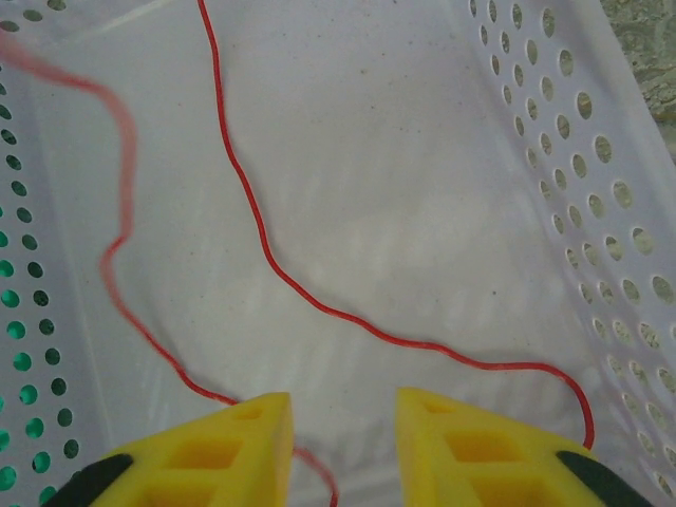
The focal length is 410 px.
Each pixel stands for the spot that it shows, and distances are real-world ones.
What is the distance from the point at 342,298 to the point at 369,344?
0.98 inches

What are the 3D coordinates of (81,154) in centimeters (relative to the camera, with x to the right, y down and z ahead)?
(-14.2, -5.5, 22.6)

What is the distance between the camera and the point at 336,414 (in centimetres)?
19.2

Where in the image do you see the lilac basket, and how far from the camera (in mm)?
(592, 190), 135 mm

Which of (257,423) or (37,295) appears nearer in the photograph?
(257,423)

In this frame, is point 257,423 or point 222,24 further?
point 222,24

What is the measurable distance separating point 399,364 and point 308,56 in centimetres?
16.0

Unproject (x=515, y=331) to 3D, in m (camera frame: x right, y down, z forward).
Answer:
(0.078, 0.034, 0.182)

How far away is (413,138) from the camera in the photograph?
0.649 feet

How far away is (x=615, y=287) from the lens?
0.458 feet

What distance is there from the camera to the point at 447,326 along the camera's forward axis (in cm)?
18.7

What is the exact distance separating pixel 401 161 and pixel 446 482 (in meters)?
0.16

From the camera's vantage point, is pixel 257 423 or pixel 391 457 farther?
pixel 391 457

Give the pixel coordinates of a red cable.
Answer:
[317,301]

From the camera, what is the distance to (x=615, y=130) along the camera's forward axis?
0.11 m

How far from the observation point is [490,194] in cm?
18.9

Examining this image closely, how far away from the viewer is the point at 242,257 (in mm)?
206

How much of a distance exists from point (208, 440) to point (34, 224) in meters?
0.20

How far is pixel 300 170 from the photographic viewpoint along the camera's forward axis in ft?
0.67
